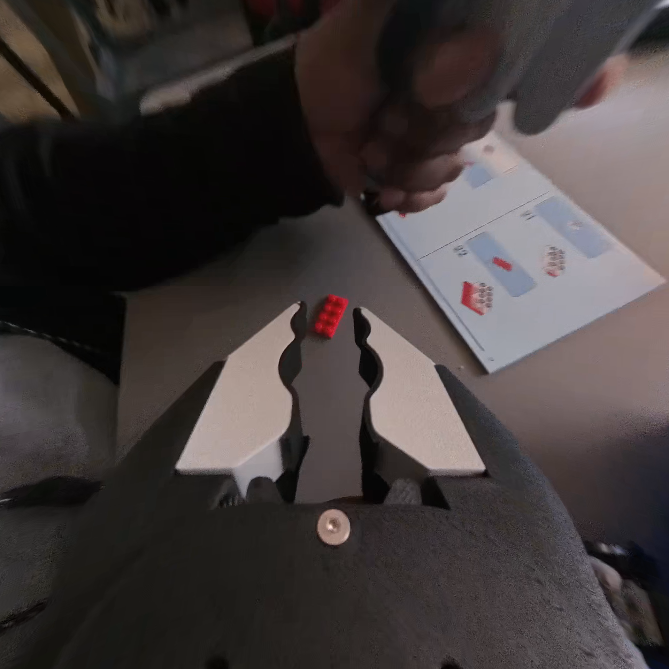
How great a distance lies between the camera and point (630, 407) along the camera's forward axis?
0.523 feet

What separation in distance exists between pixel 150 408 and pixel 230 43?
81.78 inches

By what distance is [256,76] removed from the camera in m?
0.16

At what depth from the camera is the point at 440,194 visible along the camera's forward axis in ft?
0.55

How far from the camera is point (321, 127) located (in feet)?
0.53

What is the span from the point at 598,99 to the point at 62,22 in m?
2.73

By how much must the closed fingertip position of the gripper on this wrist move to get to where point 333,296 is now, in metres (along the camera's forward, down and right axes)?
(0.061, -0.014, 0.001)

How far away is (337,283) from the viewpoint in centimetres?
22.3

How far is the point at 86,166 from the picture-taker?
198mm

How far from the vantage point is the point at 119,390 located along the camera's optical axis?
225 mm

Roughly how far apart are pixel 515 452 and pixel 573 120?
1.006 feet

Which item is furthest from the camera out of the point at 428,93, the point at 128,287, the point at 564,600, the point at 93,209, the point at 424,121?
the point at 128,287

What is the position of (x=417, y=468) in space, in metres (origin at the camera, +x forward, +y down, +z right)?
(0.065, 0.031, 0.019)

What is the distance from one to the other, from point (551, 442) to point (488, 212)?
16.6 centimetres

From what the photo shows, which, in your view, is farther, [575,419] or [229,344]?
[229,344]

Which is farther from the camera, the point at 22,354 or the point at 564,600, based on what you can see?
the point at 22,354

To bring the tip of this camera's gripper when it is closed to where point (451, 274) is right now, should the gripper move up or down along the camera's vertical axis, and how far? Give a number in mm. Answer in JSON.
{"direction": "up", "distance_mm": 29}

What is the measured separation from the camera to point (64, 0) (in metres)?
1.55

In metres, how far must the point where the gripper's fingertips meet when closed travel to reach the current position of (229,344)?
0.11

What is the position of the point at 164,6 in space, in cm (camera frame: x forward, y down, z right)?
(163.4, -191.0, -98.9)

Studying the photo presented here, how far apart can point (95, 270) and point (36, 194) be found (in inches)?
2.35

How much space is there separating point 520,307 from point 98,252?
1.049ft

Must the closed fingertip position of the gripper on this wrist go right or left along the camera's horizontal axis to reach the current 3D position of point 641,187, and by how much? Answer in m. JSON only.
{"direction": "right", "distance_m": 0.223}

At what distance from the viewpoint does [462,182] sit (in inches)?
9.15

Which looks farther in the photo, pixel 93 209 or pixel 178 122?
pixel 93 209

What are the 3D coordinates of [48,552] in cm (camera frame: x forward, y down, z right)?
(18.4, 14.2, -18.7)

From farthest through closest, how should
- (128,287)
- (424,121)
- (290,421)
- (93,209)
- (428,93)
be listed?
(128,287) → (93,209) → (424,121) → (428,93) → (290,421)
